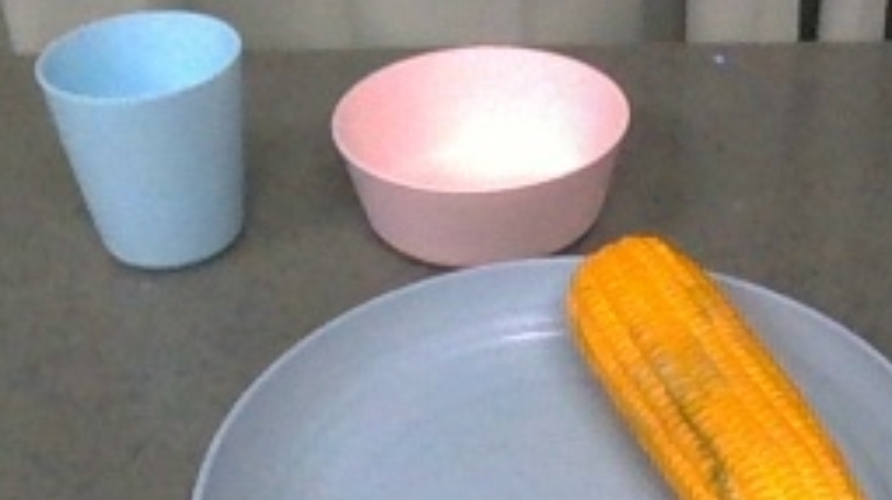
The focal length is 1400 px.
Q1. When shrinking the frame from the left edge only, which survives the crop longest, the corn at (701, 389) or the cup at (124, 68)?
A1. The corn.

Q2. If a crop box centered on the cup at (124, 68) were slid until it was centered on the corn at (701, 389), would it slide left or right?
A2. Right.

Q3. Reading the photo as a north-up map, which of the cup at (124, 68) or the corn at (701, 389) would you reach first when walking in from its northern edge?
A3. The cup.

